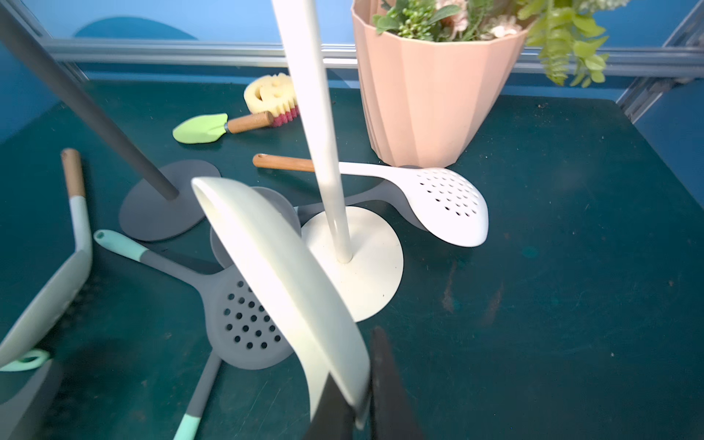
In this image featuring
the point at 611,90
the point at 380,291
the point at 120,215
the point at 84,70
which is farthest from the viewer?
the point at 84,70

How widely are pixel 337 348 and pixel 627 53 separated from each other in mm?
622

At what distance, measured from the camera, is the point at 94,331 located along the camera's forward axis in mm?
267

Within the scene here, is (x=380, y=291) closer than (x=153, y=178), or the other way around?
(x=380, y=291)

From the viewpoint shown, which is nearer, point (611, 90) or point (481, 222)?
point (481, 222)

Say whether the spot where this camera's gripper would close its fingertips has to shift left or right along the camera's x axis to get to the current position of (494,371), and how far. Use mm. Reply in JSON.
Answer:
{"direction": "right", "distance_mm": 132}

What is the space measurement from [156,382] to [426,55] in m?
0.390

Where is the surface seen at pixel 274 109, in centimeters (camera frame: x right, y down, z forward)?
(-13.7, -15.7, 43.0)

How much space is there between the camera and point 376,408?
0.207ft

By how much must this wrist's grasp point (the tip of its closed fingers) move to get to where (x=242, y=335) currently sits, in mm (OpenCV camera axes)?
(-109, 63, 138)

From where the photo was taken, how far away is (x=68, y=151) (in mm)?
410

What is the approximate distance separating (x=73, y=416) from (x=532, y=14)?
53.5 centimetres

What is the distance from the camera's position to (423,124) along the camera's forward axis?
0.966ft

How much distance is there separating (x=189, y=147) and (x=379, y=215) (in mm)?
357

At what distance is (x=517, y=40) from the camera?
0.227m

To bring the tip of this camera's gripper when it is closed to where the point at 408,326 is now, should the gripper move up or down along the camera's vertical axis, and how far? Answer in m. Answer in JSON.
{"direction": "down", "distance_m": 0.068}

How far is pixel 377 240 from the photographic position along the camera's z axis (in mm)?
315

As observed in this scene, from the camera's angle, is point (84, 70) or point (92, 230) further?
point (84, 70)

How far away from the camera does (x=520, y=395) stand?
225 mm

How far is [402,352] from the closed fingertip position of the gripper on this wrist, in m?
0.182

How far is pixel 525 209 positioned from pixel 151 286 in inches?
19.27

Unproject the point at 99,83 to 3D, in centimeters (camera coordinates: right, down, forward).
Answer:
(-59.2, -26.7, 57.4)

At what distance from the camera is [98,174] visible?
1.324 feet

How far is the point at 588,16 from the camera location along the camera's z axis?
21.2 cm

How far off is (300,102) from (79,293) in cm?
36.0

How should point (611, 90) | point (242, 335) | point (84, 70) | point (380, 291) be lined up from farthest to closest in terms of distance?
1. point (84, 70)
2. point (611, 90)
3. point (380, 291)
4. point (242, 335)

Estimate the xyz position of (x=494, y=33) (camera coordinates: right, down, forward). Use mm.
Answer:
(140, -157, 241)
